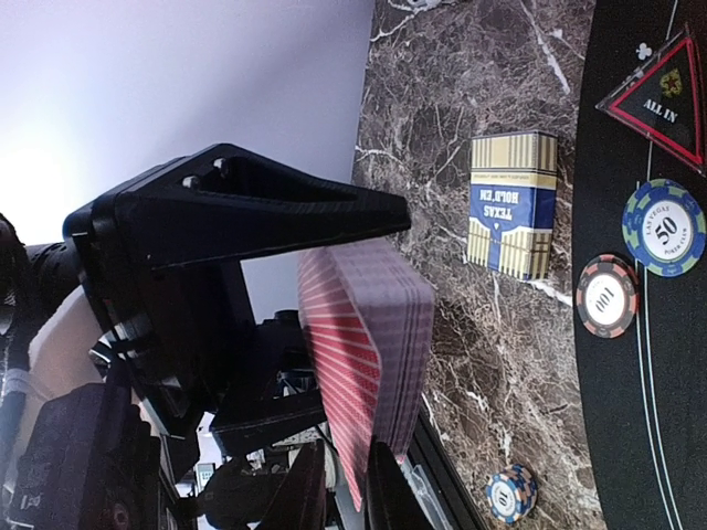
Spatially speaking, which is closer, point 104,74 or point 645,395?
point 645,395

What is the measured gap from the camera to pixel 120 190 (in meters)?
0.090

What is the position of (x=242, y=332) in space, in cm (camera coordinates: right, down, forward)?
(-4.7, 3.1, 16.9)

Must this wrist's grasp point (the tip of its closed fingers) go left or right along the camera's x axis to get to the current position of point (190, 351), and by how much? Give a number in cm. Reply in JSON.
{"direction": "left", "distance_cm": 5.3}

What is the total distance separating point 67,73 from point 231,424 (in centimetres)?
56.8

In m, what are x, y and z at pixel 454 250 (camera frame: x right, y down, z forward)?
(0.096, -0.013, 0.317)

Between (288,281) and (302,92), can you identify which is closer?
(302,92)

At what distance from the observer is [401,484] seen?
0.224ft

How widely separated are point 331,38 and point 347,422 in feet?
1.782

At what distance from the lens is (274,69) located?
493 millimetres

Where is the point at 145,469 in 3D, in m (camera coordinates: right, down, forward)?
(-0.053, 0.054, 0.081)

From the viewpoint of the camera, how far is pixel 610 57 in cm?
14.5

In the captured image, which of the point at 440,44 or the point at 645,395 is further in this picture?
the point at 440,44

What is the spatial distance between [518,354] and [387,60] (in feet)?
1.209

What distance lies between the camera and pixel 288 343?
0.169 meters

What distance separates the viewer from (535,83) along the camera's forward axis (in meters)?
0.206

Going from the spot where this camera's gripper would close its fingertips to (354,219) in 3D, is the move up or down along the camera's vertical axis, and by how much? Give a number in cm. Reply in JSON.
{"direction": "up", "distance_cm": 6.4}

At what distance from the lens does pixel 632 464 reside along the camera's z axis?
5.49 inches

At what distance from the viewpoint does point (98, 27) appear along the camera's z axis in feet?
1.269

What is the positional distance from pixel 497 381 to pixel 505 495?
87 millimetres

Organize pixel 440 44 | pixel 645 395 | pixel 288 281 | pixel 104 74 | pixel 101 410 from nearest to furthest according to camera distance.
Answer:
pixel 101 410
pixel 645 395
pixel 440 44
pixel 104 74
pixel 288 281

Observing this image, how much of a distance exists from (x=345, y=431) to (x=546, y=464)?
0.189m

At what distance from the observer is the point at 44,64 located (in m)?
0.382

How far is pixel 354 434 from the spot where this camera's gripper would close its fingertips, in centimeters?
0.7

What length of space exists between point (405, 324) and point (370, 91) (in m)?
0.466

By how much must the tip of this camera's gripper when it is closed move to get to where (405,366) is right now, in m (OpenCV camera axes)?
(0.014, -0.029, -0.009)

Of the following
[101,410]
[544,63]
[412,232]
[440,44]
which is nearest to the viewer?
[101,410]
